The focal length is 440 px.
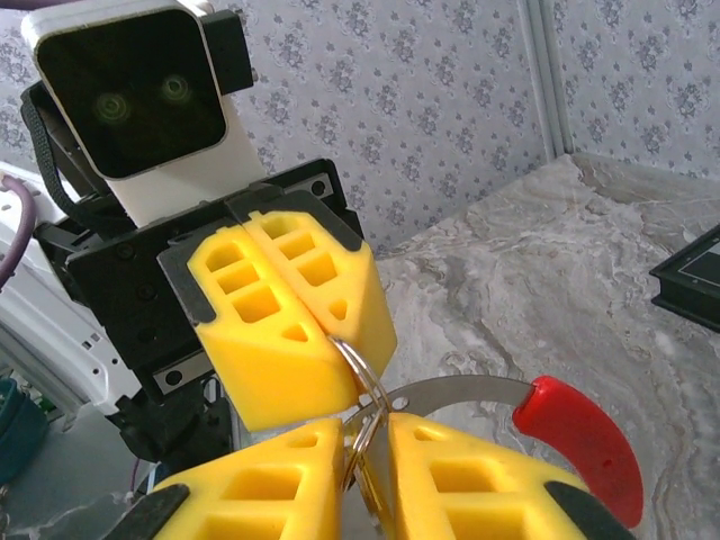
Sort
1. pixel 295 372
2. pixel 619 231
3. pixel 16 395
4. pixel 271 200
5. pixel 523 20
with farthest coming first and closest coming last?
pixel 523 20 → pixel 16 395 → pixel 619 231 → pixel 271 200 → pixel 295 372

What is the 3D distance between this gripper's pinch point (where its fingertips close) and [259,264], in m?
0.054

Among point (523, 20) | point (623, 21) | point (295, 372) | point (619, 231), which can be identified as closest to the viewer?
point (295, 372)

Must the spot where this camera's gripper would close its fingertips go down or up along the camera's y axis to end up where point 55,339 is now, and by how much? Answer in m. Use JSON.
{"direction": "down", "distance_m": 0.029}

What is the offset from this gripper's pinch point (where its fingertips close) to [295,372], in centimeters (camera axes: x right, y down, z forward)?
(-1.6, -1.2, 0.6)

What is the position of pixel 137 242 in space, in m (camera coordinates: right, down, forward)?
(-0.071, -0.009, 0.139)

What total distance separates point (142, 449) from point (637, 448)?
0.460 meters

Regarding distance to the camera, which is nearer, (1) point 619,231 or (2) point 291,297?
(2) point 291,297

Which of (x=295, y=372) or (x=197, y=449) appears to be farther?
(x=197, y=449)

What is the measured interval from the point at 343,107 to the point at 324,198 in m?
0.598

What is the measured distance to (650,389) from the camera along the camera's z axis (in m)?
0.394

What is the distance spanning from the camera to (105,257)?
0.445 feet

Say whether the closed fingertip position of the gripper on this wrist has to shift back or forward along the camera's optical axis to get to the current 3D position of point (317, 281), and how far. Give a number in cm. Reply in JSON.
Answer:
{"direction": "forward", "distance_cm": 2.6}

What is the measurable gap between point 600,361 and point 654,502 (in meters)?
0.141

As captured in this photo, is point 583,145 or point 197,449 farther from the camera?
point 583,145

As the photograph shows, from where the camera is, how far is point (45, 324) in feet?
1.322

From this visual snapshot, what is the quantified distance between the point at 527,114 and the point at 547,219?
277 millimetres

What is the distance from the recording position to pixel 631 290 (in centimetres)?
49.6

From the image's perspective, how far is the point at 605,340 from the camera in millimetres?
457

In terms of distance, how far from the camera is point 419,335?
1.885 feet

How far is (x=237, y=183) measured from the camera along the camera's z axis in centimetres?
16.0

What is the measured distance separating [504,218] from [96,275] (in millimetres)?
676

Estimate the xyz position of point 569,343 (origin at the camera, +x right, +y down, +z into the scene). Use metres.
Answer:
(0.224, 0.079, 0.471)

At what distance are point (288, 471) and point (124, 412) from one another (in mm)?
428

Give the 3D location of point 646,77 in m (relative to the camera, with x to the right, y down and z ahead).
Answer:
(0.419, -0.285, 0.640)

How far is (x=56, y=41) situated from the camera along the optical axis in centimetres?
10.6

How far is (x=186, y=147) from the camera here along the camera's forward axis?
0.457ft
